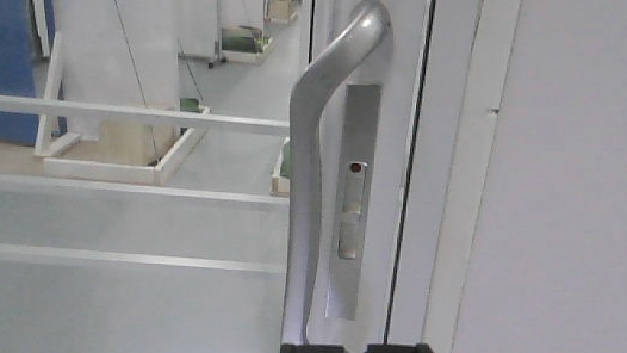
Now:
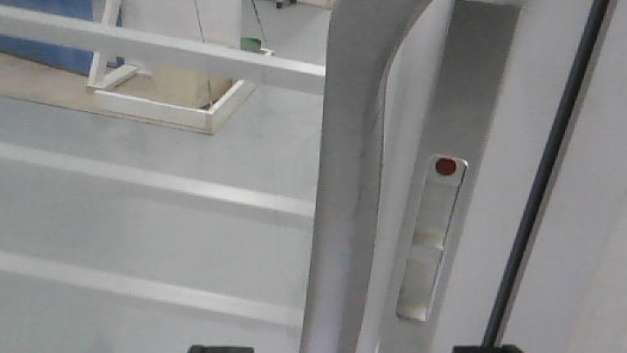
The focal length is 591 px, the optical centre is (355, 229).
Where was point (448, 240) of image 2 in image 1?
[362, 208]
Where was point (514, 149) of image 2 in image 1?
[389, 155]
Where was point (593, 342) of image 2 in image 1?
[450, 261]
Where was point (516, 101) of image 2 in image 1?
[387, 130]
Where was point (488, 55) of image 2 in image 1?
[368, 108]
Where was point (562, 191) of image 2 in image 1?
[418, 175]
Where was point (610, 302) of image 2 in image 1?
[455, 235]
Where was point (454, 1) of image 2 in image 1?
[347, 86]
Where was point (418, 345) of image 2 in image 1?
[353, 274]
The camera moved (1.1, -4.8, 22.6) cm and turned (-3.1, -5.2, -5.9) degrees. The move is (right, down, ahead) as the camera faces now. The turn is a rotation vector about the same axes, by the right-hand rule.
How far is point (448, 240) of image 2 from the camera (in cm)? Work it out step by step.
Match in image 1: (362, 208)
Lens distortion: small
Corrected for the turn = (362, 208) rotated by (3.1, 5.2, 5.9) degrees = (420, 179)
Shift in y = 179 - 240 = -61 px
Pixels from centre = 179 - 229 = -50 px
Depth = (focal length × move down - pixels from centre × move ahead) / shift = (591 × (-4.8) - (-50) × 22.6) / (-61) = (-2836.8 - (-1130)) / (-61) = -1706.8 / (-61) = 28.0 cm
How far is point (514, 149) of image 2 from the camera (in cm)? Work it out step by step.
Match in image 1: (389, 155)
Lens distortion: small
Corrected for the turn = (389, 155) rotated by (3.1, 5.2, 5.9) degrees = (453, 128)
Shift in x = 453 - 514 = -61 px
Pixels from centre = 453 - 355 = 98 px
Depth = (focal length × move right - pixels from centre × move ahead) / shift = (591 × 1.1 - 98 × 22.6) / (-61) = (650.1 - 2214.8) / (-61) = -1564.7 / (-61) = 25.7 cm
